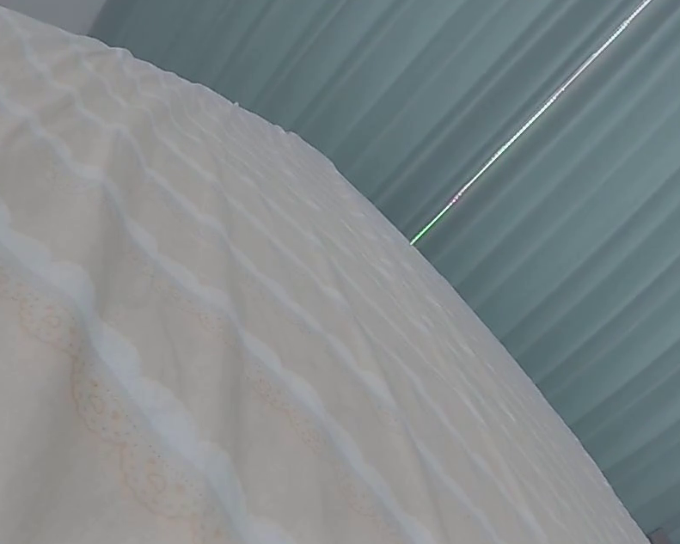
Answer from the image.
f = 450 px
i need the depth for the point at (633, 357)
130.2 cm.
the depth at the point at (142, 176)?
25.2 cm.
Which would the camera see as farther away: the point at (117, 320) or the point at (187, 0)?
The point at (187, 0).
